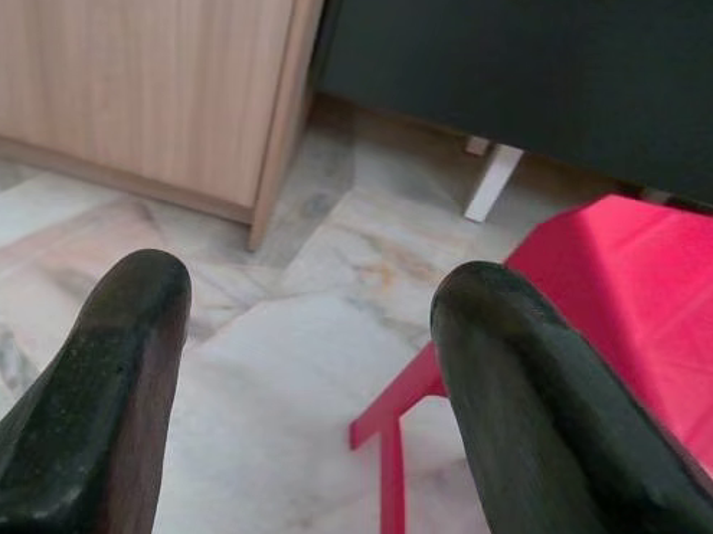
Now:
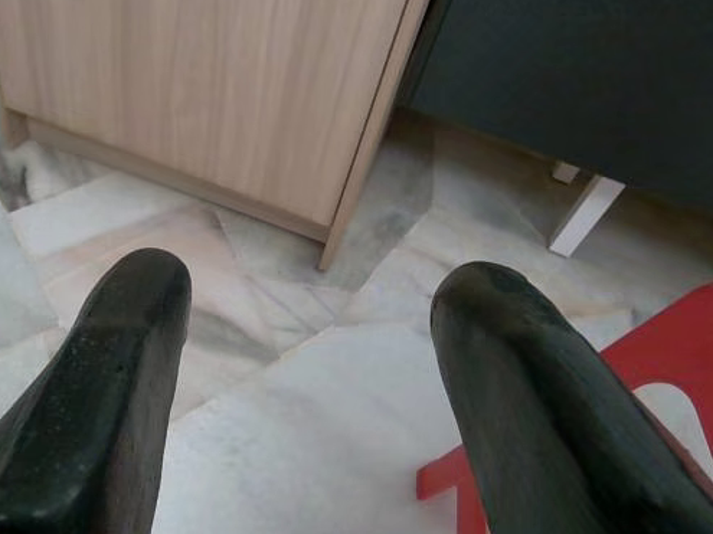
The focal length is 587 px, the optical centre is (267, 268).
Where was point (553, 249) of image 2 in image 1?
[468, 216]
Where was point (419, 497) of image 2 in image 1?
[352, 448]
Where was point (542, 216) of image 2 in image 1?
[457, 187]
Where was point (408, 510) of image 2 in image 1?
[341, 460]
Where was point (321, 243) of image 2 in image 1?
[248, 225]
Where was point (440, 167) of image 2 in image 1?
[360, 148]
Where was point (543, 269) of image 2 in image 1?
[461, 236]
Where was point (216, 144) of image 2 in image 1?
[138, 137]
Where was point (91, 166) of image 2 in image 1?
[21, 168]
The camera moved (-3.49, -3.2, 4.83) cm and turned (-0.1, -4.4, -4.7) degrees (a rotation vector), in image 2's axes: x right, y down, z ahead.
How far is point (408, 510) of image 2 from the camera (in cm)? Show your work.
In image 1: (341, 460)
Lens distortion: small
Corrected for the turn = (341, 460) rotated by (0.1, 4.4, 4.7) degrees = (371, 468)
Disparity in y = 468 - 510 = -42 px
Pixels from centre = 468 - 268 = 200 px
Depth = (focal length * move down - pixels from centre * move ahead) / disparity = (587 * (-3.2) - 200 * 4.83) / (-42) = (-1878.4 - 966) / (-42) = -2844.4 / (-42) = 67.7 cm
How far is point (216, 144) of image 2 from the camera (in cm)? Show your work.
In image 1: (138, 137)
Lens distortion: small
Corrected for the turn = (138, 137) rotated by (0.1, 4.4, 4.7) degrees = (195, 129)
Disparity in x = 195 - 216 = -21 px
Pixels from centre = 195 - 267 = -72 px
Depth = (focal length * move right - pixels from centre * move ahead) / disparity = (587 * (-3.49) - (-72) * 4.83) / (-21) = (-2048.63 - (-347.76)) / (-21) = -1700.87 / (-21) = 81.0 cm
